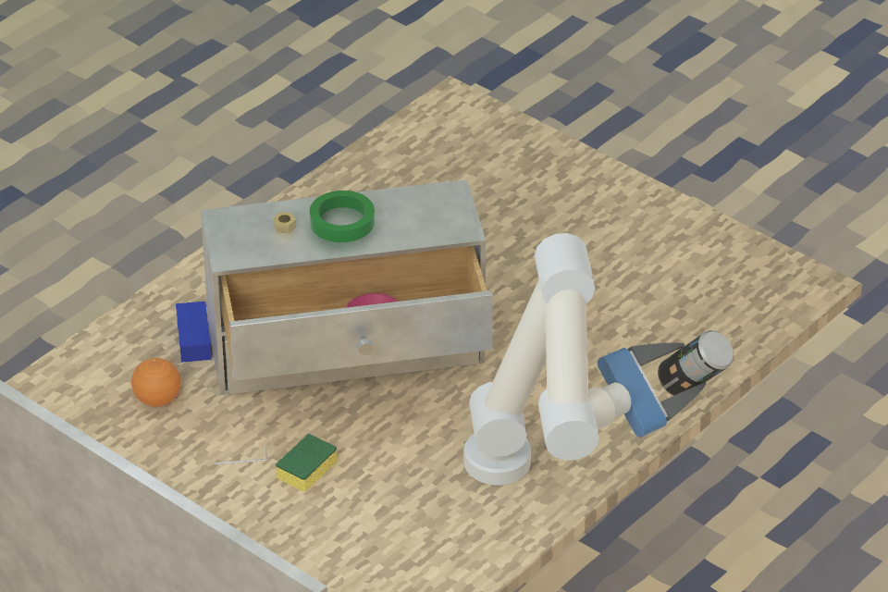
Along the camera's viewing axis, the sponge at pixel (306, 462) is 4.85 m out.
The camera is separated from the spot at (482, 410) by 4.80 m.
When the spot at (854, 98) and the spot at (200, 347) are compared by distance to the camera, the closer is the spot at (200, 347).
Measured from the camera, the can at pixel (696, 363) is 4.75 m away.
